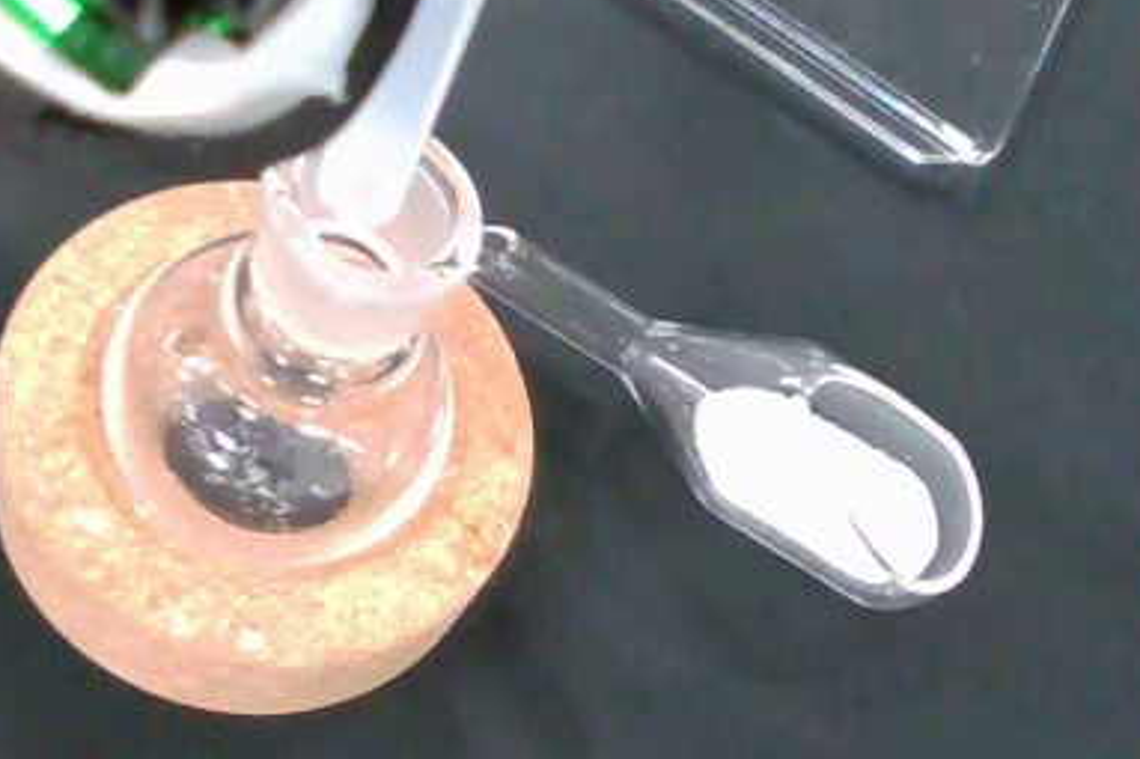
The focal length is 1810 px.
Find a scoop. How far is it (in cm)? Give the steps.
Pixel: (796, 444)
Opposite edges: (684, 473), (768, 336)
Size in the image = sqrt((768 - 684)**2 + (473 - 336)**2) = 161 px
True size ~ 2.8 cm
Distance = focal length * true size / size in the image = 1810 * 2.8 / 161 = 31.5 cm
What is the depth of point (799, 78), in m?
0.37
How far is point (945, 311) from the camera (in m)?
0.36
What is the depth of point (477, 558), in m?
0.28
